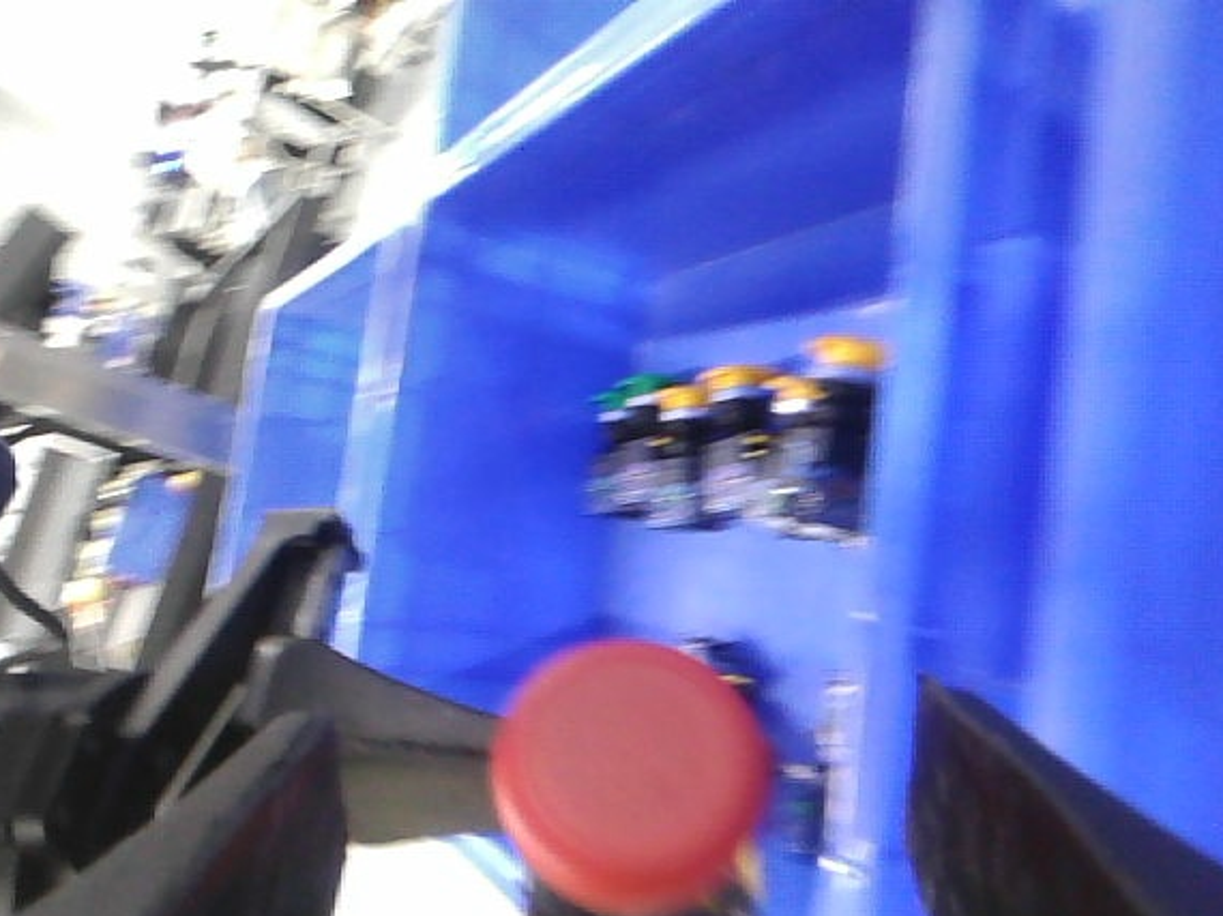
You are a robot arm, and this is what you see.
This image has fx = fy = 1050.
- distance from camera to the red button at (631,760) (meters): 0.14
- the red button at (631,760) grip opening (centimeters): 4
